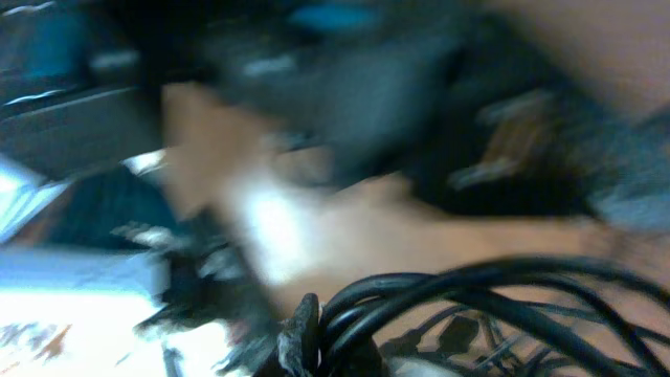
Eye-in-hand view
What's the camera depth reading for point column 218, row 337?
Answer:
47.7 cm
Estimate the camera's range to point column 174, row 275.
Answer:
39.9 cm
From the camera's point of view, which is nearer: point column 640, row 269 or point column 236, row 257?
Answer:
Point column 640, row 269
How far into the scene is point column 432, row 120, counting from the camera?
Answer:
9.8 cm
